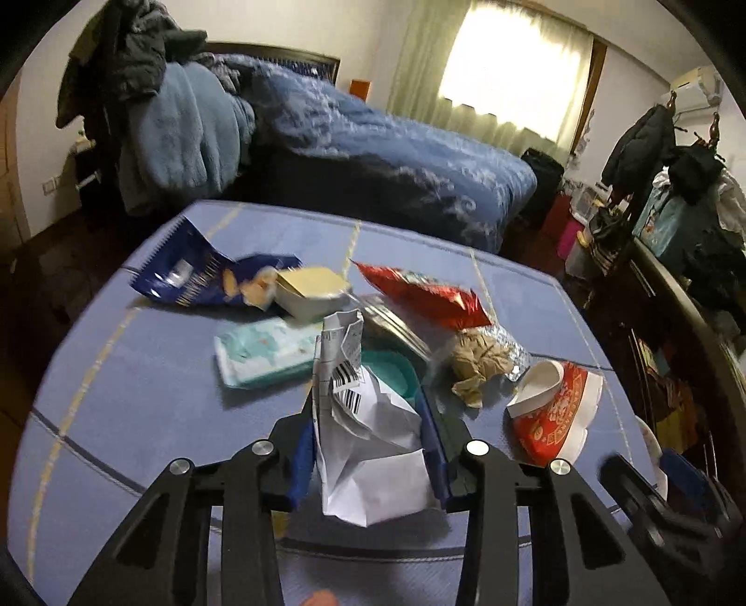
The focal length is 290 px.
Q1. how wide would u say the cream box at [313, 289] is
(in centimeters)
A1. I'd put it at 5.4 centimeters.

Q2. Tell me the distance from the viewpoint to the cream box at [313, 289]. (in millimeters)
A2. It's 195 millimeters away.

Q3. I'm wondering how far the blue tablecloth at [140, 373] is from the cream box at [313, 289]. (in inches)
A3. roughly 5.4 inches

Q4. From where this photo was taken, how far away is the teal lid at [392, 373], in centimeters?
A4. Close to 18.2 centimeters.

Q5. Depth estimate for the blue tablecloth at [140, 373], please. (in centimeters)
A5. That's 14.4 centimeters.

